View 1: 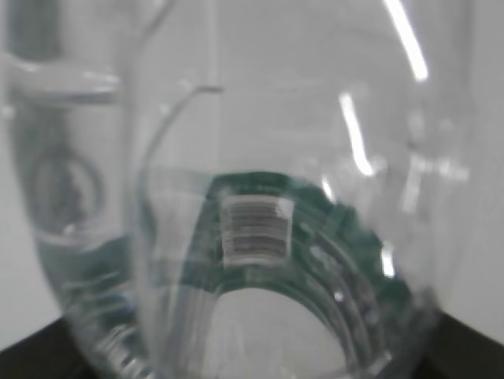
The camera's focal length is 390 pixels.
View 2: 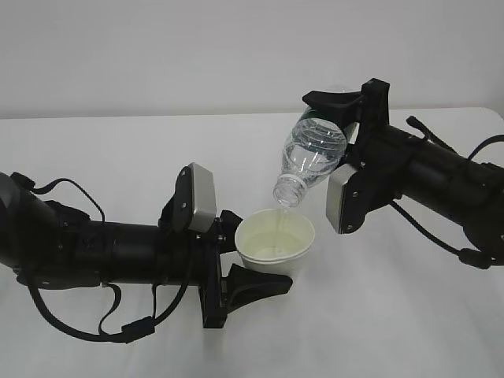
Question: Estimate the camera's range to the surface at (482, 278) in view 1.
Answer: about 244 mm

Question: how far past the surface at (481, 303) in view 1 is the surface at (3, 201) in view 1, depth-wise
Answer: about 43 mm

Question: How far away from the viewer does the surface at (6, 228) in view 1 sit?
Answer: about 287 mm

